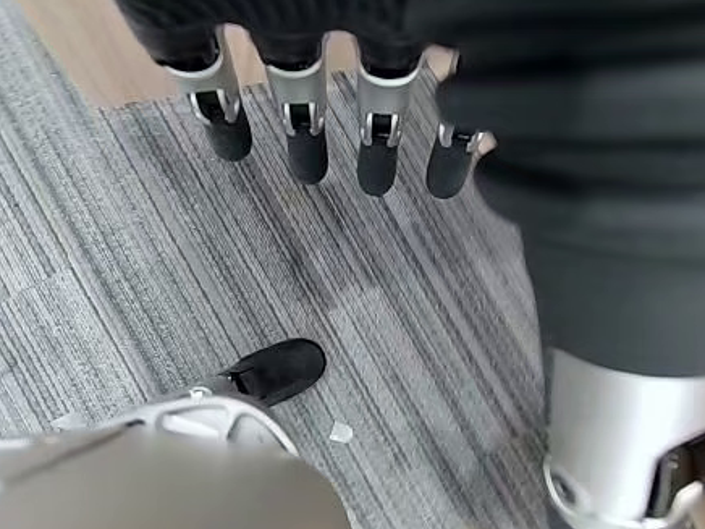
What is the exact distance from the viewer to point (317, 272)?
57.2 centimetres

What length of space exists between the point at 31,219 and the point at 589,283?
62.7 centimetres

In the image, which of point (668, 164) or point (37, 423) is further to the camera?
point (37, 423)

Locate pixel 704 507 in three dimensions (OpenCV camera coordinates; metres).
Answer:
(0.380, 0.263, 0.533)

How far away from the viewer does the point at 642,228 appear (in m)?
0.050

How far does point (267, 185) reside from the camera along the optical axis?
22.90 inches

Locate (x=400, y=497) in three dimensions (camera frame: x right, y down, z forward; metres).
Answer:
(0.052, 0.257, 0.536)

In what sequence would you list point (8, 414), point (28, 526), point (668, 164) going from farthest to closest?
point (8, 414) → point (28, 526) → point (668, 164)

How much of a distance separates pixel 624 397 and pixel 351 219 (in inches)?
20.86

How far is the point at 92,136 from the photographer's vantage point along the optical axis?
0.575 m

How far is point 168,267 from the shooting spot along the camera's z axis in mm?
557

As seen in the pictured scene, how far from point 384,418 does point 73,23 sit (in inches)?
17.98

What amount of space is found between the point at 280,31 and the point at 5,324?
58.7 cm

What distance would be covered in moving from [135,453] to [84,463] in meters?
0.018

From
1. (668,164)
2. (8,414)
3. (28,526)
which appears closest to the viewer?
(668,164)

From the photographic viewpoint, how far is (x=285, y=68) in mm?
153

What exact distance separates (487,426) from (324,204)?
0.312 meters

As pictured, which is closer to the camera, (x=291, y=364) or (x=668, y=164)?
(x=668, y=164)

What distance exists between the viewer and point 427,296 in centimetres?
57.8

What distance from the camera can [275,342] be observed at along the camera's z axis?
55.4 centimetres

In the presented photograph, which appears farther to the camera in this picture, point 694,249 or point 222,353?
point 222,353

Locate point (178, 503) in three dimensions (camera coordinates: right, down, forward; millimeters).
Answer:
(-55, 75, 151)

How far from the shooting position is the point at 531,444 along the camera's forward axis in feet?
1.843
